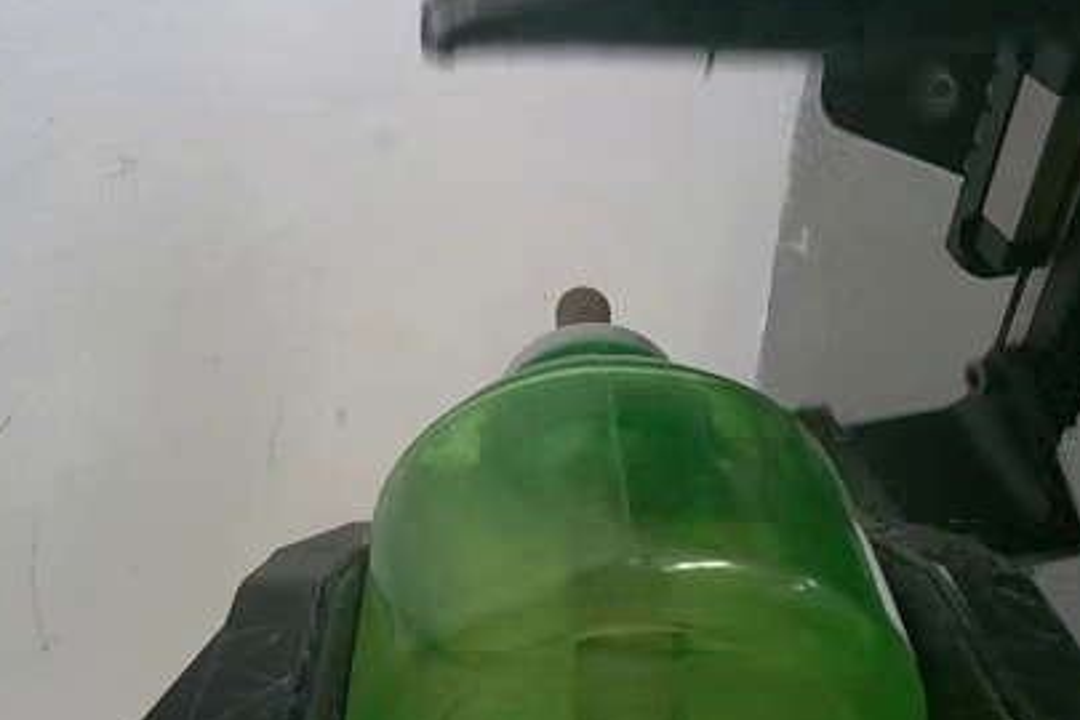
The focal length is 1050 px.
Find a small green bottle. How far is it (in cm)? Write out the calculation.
Location: (638, 705)
Edge pixels: (366, 591), (915, 673)
Apparent size = √((915 - 366)² + (673 - 591)²) = 555 px
Actual size ≈ 4.0 cm
Distance = focal length × actual size / apparent size = 1050 × 4.0 / 555 = 7.6 cm
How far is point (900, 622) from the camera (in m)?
0.075
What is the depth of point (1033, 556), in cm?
14.3
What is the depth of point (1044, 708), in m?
0.065
